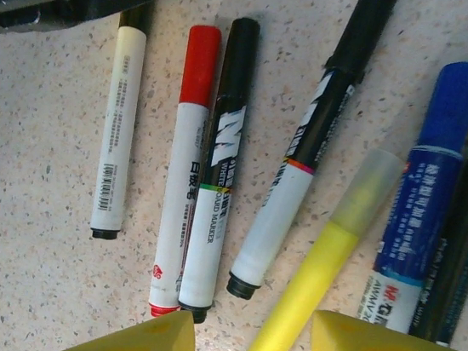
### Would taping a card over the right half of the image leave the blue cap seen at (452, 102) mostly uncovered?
No

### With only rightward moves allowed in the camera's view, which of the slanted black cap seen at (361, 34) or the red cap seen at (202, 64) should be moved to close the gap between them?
The red cap

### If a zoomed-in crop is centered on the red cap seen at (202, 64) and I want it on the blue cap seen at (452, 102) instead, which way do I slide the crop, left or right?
Right

